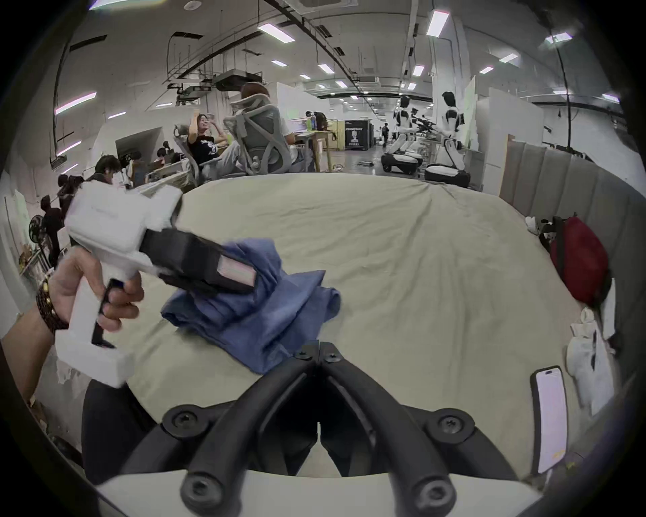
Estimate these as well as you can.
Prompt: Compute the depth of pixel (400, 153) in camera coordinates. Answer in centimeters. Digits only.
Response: 328.6

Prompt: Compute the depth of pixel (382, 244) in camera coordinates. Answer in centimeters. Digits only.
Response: 38.7

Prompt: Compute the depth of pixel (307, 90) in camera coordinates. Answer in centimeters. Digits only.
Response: 552.5

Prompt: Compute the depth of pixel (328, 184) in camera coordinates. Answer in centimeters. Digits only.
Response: 79.2

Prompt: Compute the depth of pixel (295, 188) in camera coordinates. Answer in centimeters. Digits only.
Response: 76.8

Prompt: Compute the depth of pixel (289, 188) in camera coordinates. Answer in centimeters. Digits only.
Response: 78.3

